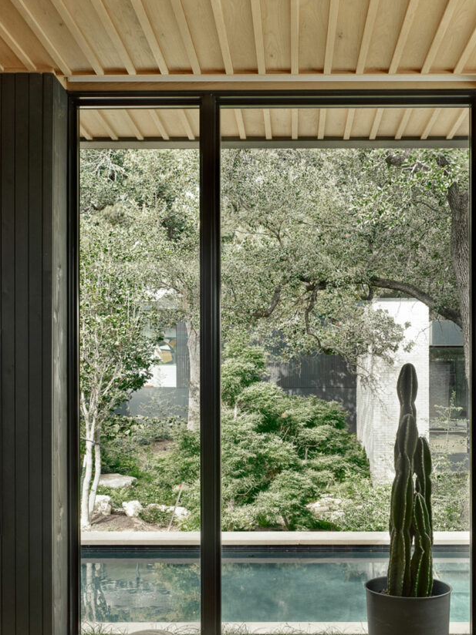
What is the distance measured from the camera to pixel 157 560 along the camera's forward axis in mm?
3061

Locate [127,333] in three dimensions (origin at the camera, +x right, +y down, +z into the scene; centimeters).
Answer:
(-55, 8, 319)

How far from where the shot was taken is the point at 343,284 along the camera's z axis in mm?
3153

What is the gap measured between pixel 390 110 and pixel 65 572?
9.14 ft

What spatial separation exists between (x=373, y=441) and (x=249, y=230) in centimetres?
122

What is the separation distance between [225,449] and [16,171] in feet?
5.43

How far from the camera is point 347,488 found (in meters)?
3.03

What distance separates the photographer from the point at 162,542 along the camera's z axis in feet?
10.1

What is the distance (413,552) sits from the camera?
278 centimetres

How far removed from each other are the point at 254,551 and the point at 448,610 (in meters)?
0.93

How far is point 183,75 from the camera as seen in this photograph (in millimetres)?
3087

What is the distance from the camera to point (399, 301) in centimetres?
312

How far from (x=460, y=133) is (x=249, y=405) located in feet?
5.67

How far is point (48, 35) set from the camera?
2.71 metres

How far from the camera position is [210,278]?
3155 millimetres

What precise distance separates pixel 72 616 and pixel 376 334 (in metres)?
2.05

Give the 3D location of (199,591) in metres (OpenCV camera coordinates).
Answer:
(-0.19, 1.35, 3.04)

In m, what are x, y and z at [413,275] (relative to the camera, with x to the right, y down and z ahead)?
(0.87, -0.21, 3.13)
